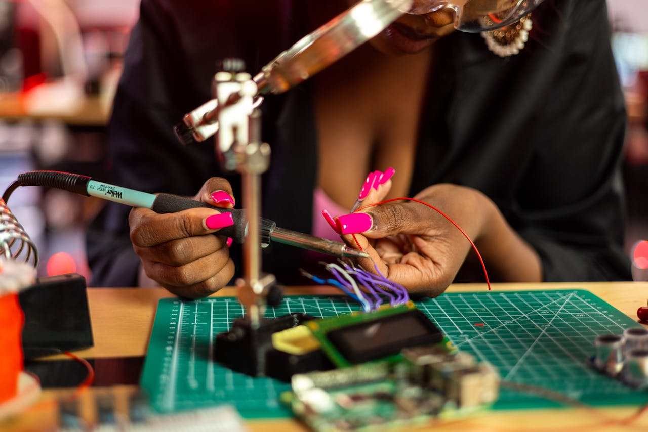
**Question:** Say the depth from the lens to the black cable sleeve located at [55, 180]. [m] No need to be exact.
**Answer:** 0.66 m

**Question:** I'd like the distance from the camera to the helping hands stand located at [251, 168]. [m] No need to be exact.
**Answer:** 0.51 m

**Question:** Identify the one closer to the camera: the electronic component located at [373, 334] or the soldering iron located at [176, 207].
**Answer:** The electronic component

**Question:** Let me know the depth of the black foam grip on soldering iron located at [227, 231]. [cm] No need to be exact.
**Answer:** 64 cm

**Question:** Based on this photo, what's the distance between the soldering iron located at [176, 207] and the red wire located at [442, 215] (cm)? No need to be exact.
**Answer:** 19 cm

